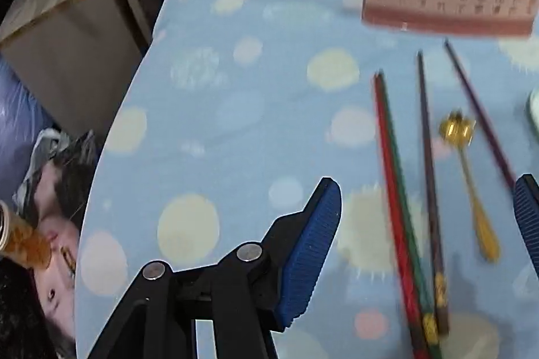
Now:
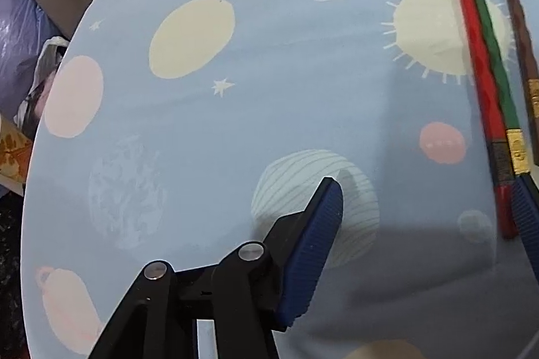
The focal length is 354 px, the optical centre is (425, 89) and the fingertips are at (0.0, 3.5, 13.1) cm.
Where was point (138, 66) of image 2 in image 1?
[149, 244]
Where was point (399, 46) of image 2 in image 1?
[339, 250]
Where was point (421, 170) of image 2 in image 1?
[354, 345]
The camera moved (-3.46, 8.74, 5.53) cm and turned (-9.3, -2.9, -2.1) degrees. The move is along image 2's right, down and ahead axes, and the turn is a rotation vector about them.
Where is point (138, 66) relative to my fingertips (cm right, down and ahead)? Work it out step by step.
Same point in image 1: (149, 244)
Lens distortion: too large to triangulate
Depth ≈ 13.9 cm
Right of the camera ≈ -15.0 cm
Down from the camera ≈ -1.2 cm
From the fingertips = (right, down, depth) − fingertips = (-15.0, -1.2, 13.9) − (0.0, 3.5, 13.1) = (-15.0, -4.7, 0.8) cm
Between the fingers? no
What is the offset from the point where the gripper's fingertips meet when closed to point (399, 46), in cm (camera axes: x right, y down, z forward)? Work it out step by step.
Same point in image 1: (339, 250)
Lens distortion: too large to triangulate
Depth ≈ 16.5 cm
Right of the camera = (x − centre x) × depth / focal length = (399 − 425) × 16.5 / 354 = -1.2 cm
Down from the camera = (y − centre y) × depth / focal length = (46 − 89) × 16.5 / 354 = -2.0 cm
From the fingertips = (right, down, depth) − fingertips = (-1.2, -2.0, 16.5) − (0.0, 3.5, 13.1) = (-1.2, -5.5, 3.4) cm
Between the fingers? no
